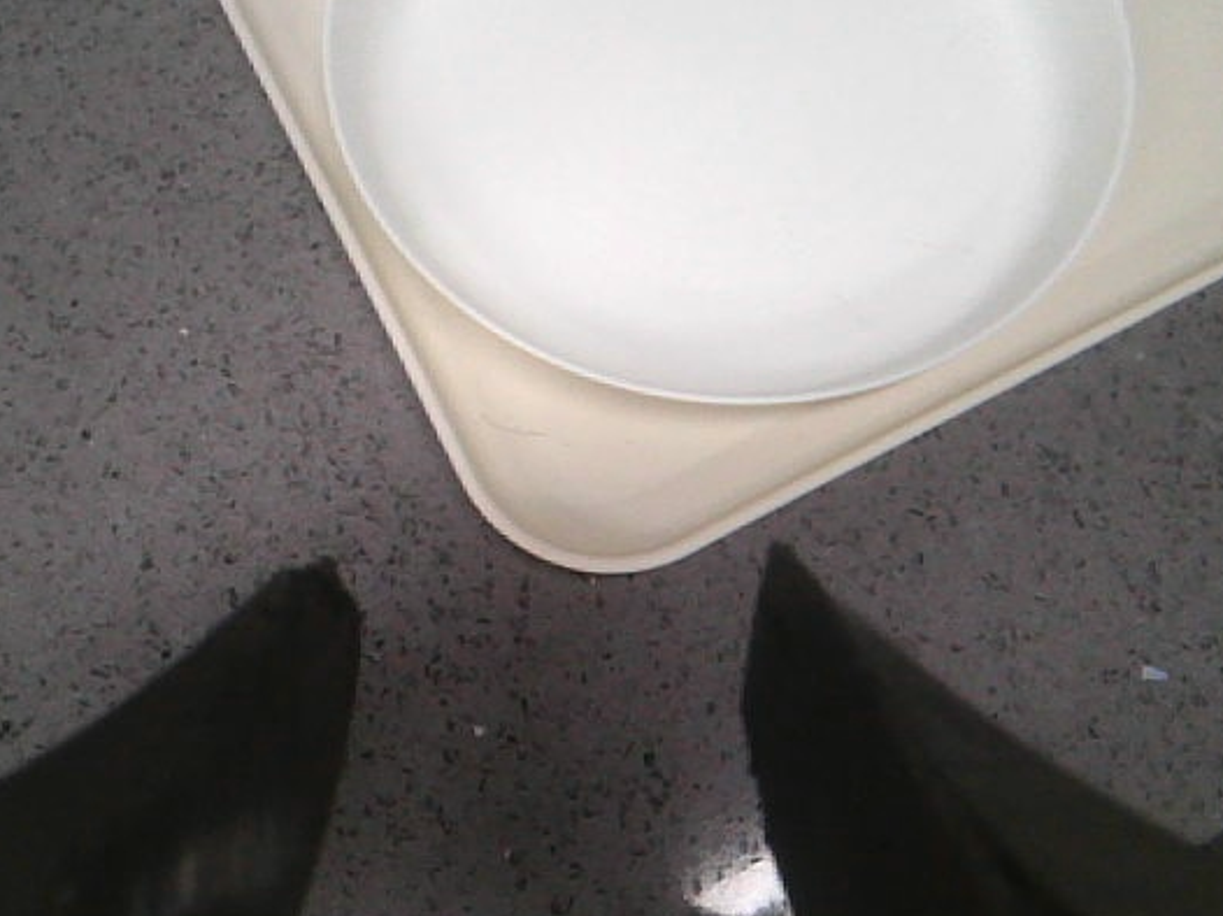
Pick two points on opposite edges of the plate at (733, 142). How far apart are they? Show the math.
Actual span ≈ 17.6 cm
Edges: (340, 144), (1126, 144)
Span in the image = 1126 − 340 = 786 px
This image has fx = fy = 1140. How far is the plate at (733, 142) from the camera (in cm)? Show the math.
Distance = focal length × actual span / span in the image = 1140 × 17.6 / 786 = 25.5 cm
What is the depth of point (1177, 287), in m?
0.26
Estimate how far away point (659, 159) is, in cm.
27.3
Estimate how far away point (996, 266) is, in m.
0.26
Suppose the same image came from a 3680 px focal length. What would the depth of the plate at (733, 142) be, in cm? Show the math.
Distance = focal length × actual span / span in the image = 3680 × 17.6 / 786 = 82.4 cm
